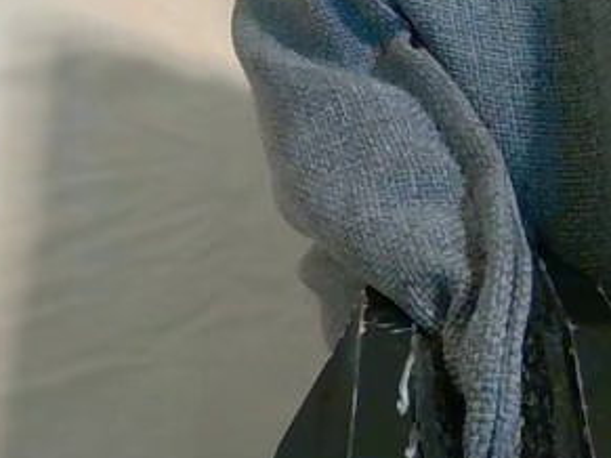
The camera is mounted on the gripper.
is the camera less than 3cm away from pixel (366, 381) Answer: no
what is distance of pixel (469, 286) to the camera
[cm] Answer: It's 8.7cm away.
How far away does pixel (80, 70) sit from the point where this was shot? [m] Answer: The depth is 0.467m.
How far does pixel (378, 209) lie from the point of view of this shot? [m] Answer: Approximately 0.097m.
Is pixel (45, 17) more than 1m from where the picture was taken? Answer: no
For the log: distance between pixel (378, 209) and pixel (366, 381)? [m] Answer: Around 0.023m.
